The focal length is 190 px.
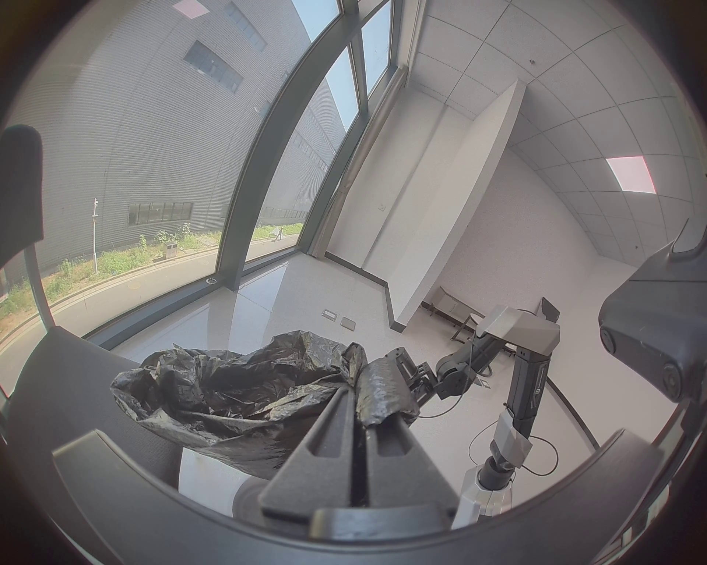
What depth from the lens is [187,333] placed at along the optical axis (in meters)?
0.723

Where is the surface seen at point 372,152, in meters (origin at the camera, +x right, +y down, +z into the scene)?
(0.269, -1.822, 2.342)

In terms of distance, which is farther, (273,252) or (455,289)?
(455,289)

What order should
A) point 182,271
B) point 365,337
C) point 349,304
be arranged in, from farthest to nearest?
point 349,304 → point 365,337 → point 182,271

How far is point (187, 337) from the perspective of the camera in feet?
2.309

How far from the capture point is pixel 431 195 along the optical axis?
96.74 inches

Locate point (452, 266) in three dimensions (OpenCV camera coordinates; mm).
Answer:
(1467, -242, 2640)

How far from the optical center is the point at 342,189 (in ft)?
7.647

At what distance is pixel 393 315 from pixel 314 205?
1.698m

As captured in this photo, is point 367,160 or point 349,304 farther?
point 367,160

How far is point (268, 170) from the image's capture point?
0.927 meters

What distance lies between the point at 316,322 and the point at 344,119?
84.90 inches

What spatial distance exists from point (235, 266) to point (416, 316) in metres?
2.133

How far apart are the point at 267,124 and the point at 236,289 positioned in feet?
3.493

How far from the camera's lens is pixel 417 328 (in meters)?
2.093

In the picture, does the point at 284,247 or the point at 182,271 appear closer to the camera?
the point at 182,271

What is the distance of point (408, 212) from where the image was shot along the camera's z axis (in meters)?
2.572

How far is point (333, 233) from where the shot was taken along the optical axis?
275.7cm

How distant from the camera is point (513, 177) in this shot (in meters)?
2.120

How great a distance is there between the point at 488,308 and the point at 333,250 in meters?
2.665

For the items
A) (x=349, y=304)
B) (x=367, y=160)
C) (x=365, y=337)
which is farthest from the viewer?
(x=367, y=160)

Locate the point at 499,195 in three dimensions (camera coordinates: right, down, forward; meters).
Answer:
(2.168, -1.293, 2.250)

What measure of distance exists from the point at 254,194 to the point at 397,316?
154.8cm
